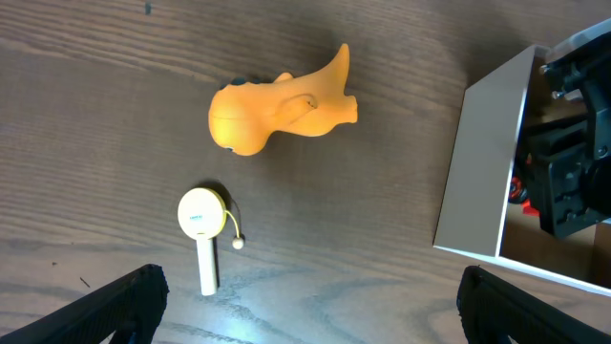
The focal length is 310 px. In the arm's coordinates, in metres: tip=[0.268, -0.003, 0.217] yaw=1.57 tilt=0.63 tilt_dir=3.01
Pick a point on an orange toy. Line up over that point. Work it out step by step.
Orange toy: pixel (302, 105)
Spot straight below the gripper: (284, 241)
Error right in the picture ≈ 0.010 m
Error up in the picture ≈ 0.116 m
Picture right, in the arm's axes = (cos(yaw), sin(yaw)) = (cos(1.57), sin(1.57)) = (0.001, 1.000)
Picture up, in the arm's axes = (-sin(yaw), cos(yaw)) = (-1.000, 0.001)
Move = error right × picture right + error up × picture up = 0.010 × (0.001, 1.000) + 0.116 × (-1.000, 0.001) = (-0.116, 0.010) m
New position = tip + move = (0.268, -0.003) + (-0.116, 0.010) = (0.152, 0.007) m
Distance to move = √((-0.116)² + 0.010²) = 0.116 m
Lined up to begin with (within 0.02 m)? 0.116 ≥ 0.02, so no
